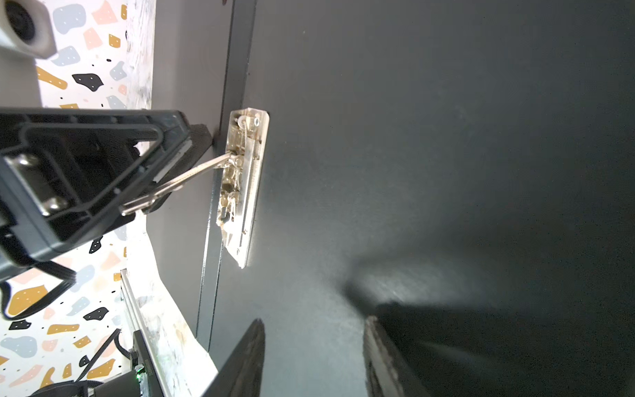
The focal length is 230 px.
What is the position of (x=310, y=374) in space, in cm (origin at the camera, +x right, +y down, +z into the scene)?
(-0.4, 8.7, 12.2)

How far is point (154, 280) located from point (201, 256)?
20.8cm

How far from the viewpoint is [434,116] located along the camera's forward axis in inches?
3.03

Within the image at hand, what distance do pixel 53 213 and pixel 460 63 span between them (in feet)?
0.588

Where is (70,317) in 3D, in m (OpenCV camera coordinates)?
(-0.569, 0.256, 0.529)

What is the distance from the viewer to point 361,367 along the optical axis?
0.330 ft

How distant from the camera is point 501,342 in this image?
6.8cm

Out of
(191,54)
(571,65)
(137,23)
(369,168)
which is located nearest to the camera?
(571,65)

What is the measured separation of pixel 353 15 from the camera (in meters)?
0.095

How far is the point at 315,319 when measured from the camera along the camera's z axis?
0.119 metres

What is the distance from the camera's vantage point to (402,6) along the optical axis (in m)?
0.082

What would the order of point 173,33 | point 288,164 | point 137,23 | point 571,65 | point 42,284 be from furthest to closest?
point 42,284 > point 137,23 > point 173,33 > point 288,164 > point 571,65

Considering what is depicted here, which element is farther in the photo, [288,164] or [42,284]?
[42,284]

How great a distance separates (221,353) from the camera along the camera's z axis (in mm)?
193

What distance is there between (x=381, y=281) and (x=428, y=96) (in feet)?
0.215

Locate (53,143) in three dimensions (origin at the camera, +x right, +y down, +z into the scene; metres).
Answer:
(-0.132, -0.026, 0.114)

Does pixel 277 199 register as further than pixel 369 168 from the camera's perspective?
Yes

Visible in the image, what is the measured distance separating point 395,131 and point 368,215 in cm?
3.2

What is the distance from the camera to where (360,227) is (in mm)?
98

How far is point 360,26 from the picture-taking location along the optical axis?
0.093m

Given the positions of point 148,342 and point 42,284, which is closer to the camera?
point 148,342

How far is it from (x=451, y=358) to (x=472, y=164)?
59 millimetres

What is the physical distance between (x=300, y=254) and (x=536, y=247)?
9.2 cm
